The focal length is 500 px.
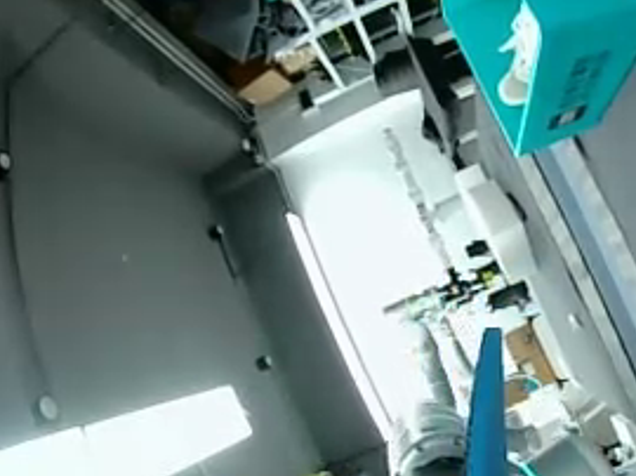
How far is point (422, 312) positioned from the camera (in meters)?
1.729

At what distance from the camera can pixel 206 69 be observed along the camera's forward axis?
15.706 feet

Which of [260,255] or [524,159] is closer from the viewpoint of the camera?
[524,159]

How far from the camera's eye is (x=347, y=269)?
5.226m

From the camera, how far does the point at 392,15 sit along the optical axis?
4567 mm

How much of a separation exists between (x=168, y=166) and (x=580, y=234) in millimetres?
4562

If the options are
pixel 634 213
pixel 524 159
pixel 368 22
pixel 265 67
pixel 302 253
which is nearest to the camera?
pixel 634 213

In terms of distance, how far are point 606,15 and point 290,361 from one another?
5174 mm

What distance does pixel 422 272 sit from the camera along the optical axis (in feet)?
16.142

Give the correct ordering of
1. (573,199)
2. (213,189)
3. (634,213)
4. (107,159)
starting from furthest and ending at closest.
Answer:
(213,189) → (107,159) → (573,199) → (634,213)

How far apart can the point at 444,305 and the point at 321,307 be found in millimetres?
3555

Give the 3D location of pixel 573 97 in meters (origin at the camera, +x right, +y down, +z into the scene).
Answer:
(0.294, -0.180, 0.528)

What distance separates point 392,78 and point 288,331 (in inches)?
109.59

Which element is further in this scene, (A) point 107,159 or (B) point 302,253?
(B) point 302,253

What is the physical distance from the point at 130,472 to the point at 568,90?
1.882 m

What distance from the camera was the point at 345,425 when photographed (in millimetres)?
5007

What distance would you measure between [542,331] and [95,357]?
375.5 centimetres

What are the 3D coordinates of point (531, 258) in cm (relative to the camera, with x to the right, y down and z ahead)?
(90.2, 7.8, 196.7)

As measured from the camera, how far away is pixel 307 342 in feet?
17.223

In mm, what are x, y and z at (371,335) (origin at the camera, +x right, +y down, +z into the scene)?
(536, 1003, 5051)

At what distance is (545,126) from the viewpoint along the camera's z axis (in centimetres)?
59.8

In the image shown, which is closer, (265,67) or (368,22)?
(368,22)

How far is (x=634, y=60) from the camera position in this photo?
0.453m
